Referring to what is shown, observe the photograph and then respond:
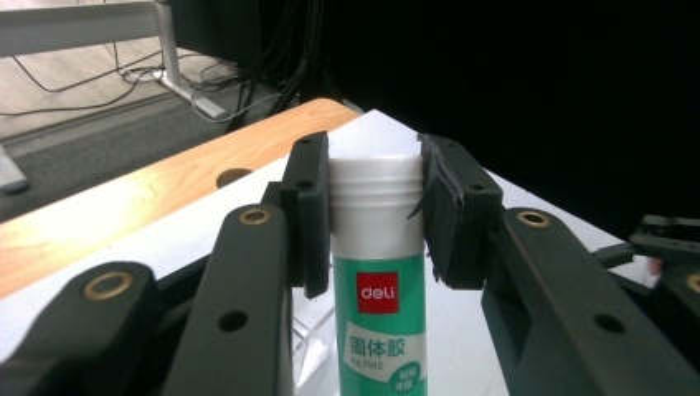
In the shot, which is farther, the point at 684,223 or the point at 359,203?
the point at 684,223

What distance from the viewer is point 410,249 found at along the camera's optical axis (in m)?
0.103

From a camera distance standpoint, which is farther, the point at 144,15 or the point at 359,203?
the point at 144,15

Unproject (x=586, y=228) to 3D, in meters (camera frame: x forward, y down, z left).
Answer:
(0.421, 0.036, -0.280)

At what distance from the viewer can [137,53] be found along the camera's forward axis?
1882 mm

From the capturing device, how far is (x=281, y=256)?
0.066 metres

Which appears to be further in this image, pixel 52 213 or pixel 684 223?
pixel 52 213

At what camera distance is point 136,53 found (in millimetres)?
1880

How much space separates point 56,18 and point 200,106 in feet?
1.755

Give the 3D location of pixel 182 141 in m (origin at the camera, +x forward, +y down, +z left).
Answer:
(1.431, -0.230, 0.672)

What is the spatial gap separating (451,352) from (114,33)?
1.621 meters

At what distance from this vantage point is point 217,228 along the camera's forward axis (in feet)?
1.087

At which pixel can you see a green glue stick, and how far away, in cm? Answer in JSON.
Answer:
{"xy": [377, 273], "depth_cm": 10.1}

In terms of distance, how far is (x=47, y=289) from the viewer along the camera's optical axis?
0.262m

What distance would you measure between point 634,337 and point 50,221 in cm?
41.6

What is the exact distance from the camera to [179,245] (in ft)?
1.017

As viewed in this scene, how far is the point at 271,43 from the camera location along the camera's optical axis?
1.594m

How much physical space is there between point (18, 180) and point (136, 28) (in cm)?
70.4
